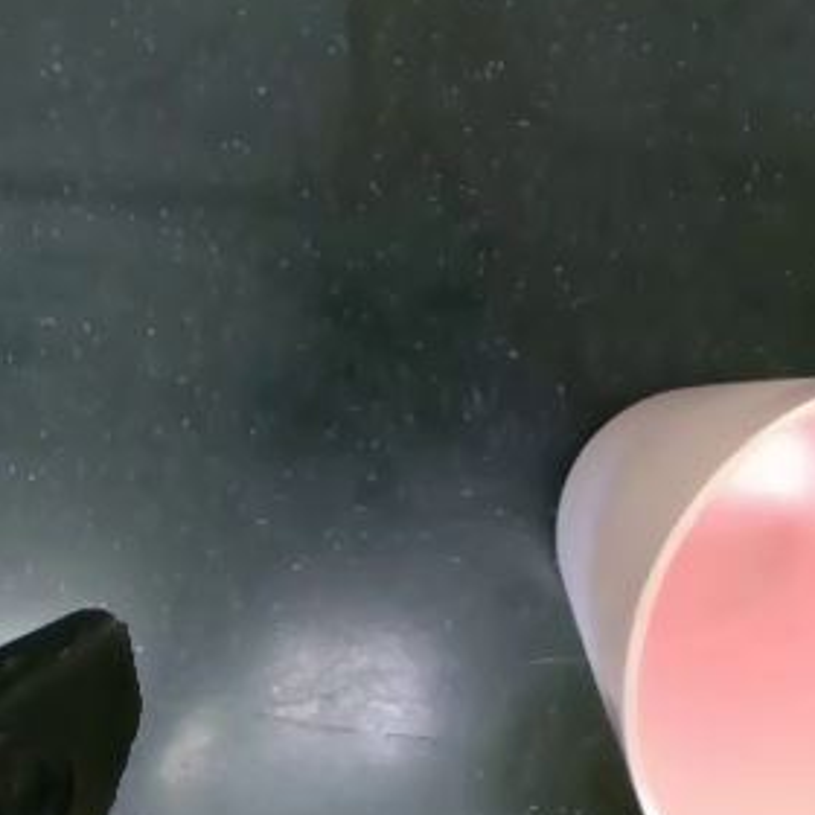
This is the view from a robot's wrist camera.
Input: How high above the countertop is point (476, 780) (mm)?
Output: 0 millimetres
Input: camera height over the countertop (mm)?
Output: 188 millimetres
